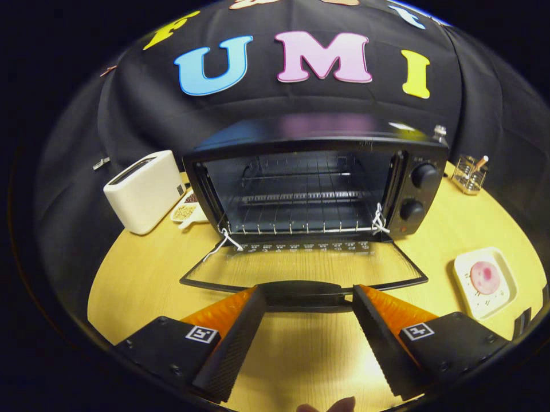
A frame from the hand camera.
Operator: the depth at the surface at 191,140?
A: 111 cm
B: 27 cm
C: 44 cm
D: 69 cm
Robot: D
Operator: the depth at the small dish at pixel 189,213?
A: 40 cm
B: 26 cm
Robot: A
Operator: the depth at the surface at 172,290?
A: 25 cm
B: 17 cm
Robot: A
